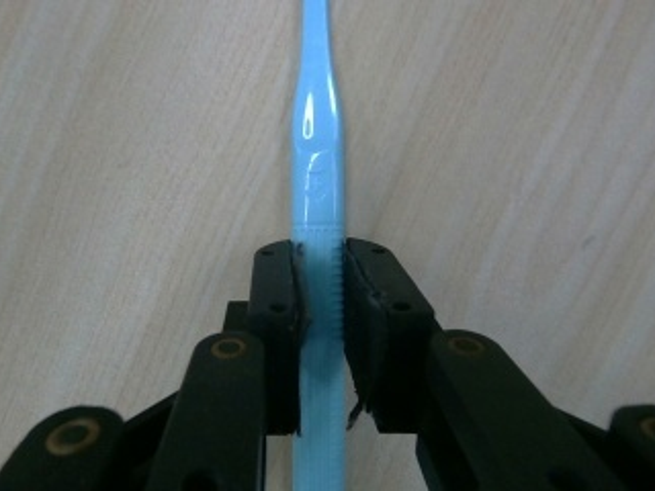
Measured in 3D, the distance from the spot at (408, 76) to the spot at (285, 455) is 9.2 cm.
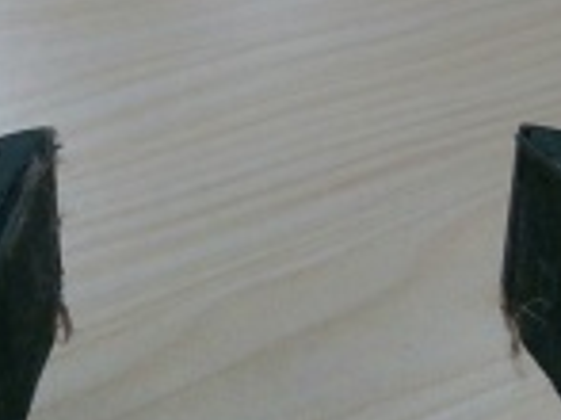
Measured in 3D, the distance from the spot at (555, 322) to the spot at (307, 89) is 16.6 cm.
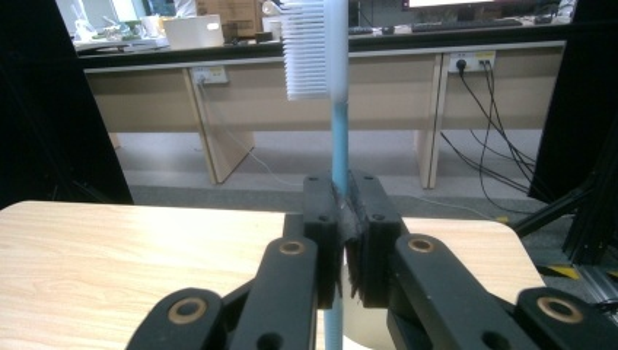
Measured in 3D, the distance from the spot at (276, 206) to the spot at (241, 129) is 42.2 cm.
